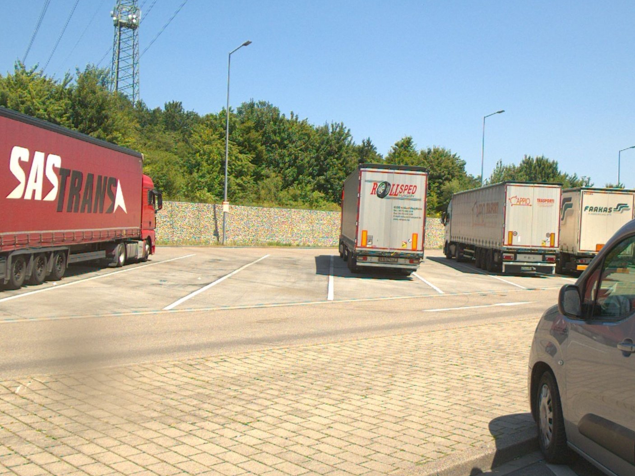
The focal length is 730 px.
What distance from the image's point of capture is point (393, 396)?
21.8 ft

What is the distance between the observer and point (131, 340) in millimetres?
10765

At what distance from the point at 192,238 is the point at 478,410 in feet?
137

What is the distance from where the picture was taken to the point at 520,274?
3275 centimetres

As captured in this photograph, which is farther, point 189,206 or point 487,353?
point 189,206

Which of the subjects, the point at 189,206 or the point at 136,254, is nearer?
the point at 136,254

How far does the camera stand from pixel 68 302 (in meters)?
16.2

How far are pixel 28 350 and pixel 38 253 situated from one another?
9.95 meters

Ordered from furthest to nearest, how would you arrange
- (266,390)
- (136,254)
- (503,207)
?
(503,207) → (136,254) → (266,390)

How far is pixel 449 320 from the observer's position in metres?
13.8

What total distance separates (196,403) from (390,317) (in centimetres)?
848

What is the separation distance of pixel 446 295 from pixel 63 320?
37.5 ft

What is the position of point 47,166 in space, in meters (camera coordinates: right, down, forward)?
(-6.97, -1.75, 19.14)

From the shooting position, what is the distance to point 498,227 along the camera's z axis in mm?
32693

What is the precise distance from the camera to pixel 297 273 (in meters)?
27.5

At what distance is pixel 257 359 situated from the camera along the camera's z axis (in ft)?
27.1

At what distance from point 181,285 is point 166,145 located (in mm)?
33085

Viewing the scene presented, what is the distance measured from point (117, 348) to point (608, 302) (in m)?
7.09

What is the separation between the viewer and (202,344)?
33.5 feet

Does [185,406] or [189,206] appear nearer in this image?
[185,406]

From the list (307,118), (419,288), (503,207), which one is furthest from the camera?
(307,118)

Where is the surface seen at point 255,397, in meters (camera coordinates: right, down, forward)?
(-0.54, 1.33, 6.40)

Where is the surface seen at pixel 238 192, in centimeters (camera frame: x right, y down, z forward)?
(-566, -308, 5260)
